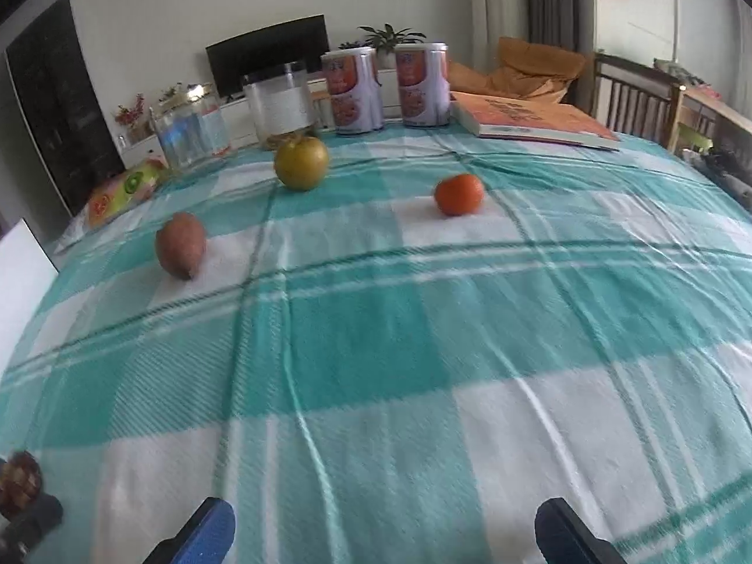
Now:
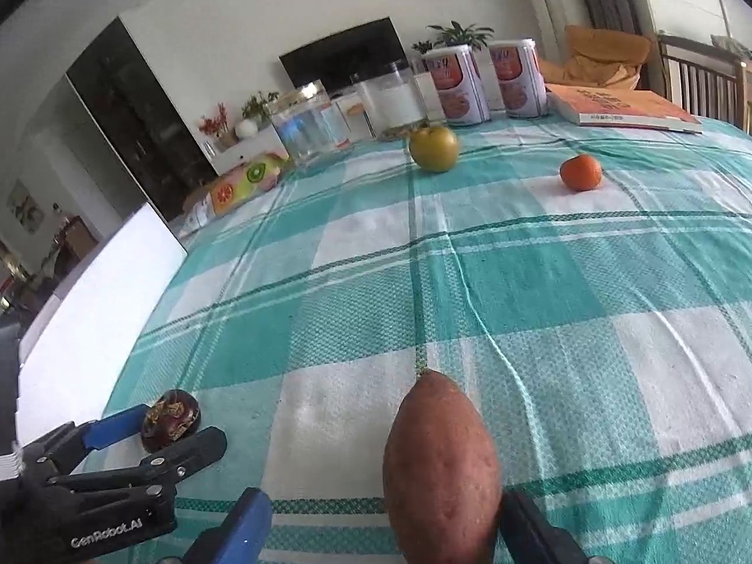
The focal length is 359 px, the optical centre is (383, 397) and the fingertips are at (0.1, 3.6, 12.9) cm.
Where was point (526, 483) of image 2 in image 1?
out of view
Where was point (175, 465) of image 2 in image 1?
[18, 542]
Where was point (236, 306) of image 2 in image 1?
[81, 349]
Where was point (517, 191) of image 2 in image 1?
[380, 216]
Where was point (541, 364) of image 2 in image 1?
[353, 454]
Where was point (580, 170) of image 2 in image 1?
[456, 191]
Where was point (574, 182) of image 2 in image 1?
[447, 205]
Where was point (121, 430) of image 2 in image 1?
out of view
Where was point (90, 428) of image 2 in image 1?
out of view
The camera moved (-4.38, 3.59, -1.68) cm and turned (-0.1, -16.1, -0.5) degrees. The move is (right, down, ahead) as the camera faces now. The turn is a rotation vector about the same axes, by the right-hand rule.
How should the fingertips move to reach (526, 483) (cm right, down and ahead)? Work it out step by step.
Match in image 1: out of view, so can't triangulate
Depth by eye ~ 12.1 cm
Right of the camera ~ 5.2 cm
Down from the camera ~ 3.2 cm
From the fingertips = (right, down, depth) - fingertips = (5.2, 3.2, 12.1) - (0.1, 3.6, 12.9) = (5.1, -0.4, -0.8) cm
If I closed now, would that point be between the fingertips? no
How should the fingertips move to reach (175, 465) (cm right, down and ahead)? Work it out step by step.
Match in image 1: (18, 542)
Lens distortion: too large to triangulate
Depth by eye ~ 14.6 cm
Right of the camera ~ -9.8 cm
Down from the camera ~ 3.2 cm
From the fingertips = (right, down, depth) - fingertips = (-9.8, 3.2, 14.6) - (0.1, 3.6, 12.9) = (-9.9, -0.4, 1.7) cm
If I closed now, would that point be between the fingertips? no
